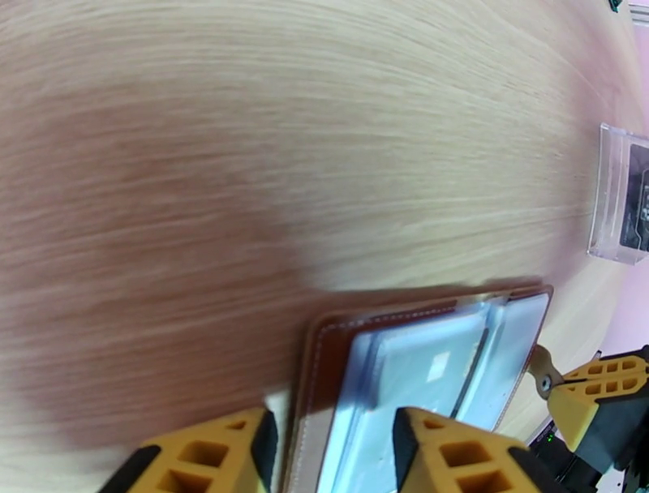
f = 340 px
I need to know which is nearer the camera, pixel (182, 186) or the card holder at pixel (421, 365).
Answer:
Pixel (182, 186) sits closer.
